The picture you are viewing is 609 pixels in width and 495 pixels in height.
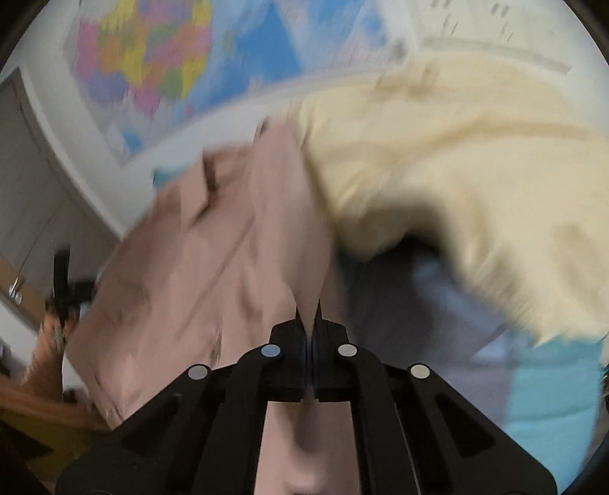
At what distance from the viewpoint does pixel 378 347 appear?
0.168 meters

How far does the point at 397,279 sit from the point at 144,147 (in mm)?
718

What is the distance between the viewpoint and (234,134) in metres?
0.415

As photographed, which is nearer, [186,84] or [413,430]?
[413,430]

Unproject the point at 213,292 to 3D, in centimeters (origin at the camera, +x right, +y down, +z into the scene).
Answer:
(-11.1, 5.6, 26.4)

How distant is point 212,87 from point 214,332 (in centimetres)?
40.5

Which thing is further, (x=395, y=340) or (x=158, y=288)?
(x=158, y=288)

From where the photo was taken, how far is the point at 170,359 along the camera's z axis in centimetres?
21.8

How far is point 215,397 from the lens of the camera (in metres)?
0.061

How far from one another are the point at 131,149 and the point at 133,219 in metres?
0.573

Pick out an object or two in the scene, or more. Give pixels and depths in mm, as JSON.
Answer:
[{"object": "world map", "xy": [183, 65], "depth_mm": 303}]

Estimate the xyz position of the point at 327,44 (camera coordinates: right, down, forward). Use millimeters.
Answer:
(28, -274, 233)

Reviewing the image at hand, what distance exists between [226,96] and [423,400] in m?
0.467

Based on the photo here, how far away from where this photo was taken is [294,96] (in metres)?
0.317

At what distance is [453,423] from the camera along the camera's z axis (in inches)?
1.76

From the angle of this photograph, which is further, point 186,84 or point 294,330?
point 186,84

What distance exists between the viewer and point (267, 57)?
0.270 meters

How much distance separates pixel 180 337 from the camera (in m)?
0.233
